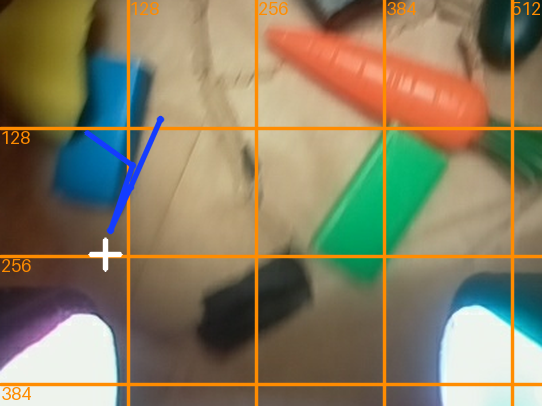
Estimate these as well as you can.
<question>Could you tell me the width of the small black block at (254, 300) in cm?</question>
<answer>2.6 centimeters.</answer>
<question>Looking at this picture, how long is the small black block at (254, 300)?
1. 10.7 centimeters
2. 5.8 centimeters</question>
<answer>2</answer>
